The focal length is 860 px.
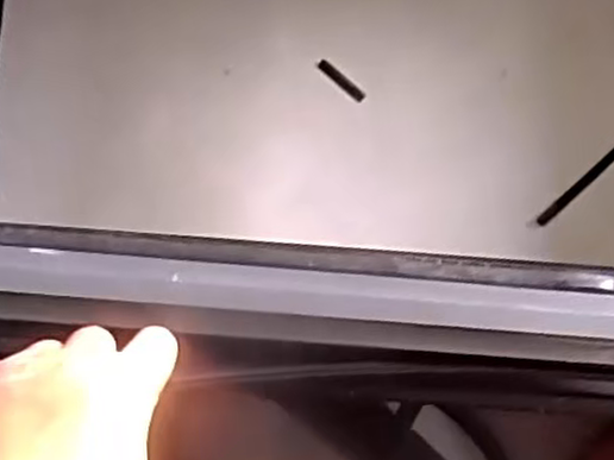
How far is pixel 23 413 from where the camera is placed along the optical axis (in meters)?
0.36

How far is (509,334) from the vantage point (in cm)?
44.8

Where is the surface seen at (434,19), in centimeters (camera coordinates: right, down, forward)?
(13.2, -21.3, 89.5)

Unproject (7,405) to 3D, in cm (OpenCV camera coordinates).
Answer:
(-12.5, 7.4, 36.3)

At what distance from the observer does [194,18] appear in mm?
895

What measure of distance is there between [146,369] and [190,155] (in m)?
0.49

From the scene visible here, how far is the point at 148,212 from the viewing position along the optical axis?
2.805 ft

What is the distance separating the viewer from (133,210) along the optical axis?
85.1 cm

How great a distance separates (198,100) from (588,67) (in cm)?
39.4

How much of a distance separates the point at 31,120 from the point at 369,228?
0.34 meters

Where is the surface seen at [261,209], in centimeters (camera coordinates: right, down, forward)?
(-4.4, -1.8, 86.3)

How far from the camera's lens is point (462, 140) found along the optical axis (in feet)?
2.82

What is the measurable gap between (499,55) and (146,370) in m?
0.59

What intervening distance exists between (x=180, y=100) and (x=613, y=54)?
43.8 cm

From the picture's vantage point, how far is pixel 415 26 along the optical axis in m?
0.89

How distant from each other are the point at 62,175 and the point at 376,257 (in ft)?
1.47

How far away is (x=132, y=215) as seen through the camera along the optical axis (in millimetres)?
850

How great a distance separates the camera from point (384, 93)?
0.87 meters
